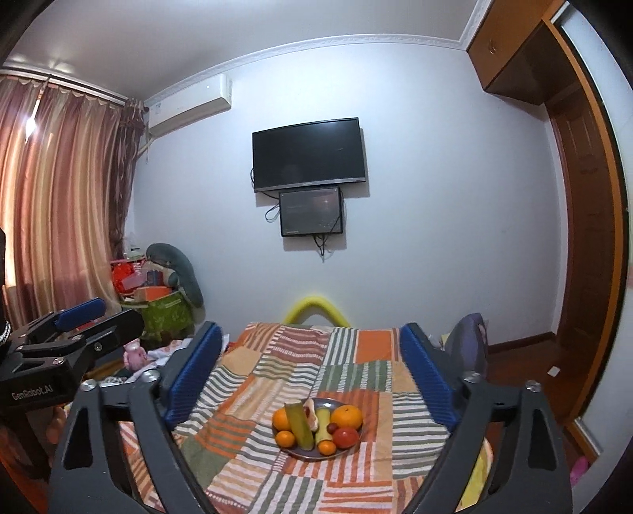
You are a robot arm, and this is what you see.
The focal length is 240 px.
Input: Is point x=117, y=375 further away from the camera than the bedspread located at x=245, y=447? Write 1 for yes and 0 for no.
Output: 1
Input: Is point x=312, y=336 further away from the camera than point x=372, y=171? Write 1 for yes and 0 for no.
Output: 0
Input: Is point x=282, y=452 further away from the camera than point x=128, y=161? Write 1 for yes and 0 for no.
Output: 0
